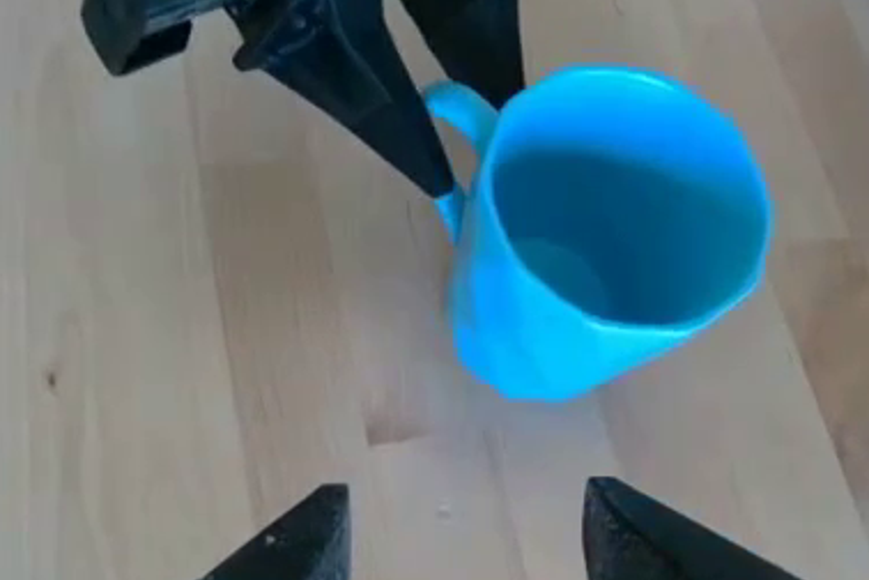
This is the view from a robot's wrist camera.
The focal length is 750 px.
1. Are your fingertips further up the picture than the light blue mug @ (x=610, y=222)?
no
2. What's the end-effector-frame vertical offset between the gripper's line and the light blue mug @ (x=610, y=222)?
up: 21 millimeters
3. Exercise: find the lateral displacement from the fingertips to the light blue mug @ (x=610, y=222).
right: 64 millimeters
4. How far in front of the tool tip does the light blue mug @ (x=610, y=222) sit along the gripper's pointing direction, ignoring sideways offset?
around 170 millimeters
